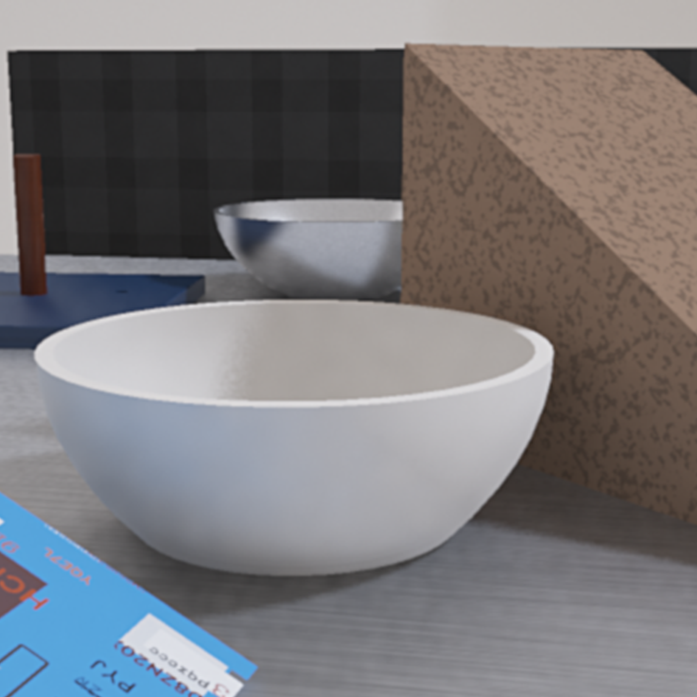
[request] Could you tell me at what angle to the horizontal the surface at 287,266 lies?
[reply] 53 deg
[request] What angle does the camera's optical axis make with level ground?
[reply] 12 deg
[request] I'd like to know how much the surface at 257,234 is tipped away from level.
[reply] 73 deg
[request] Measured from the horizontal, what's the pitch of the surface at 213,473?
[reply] 71 deg
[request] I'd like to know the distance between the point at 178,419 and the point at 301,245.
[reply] 34.1 cm
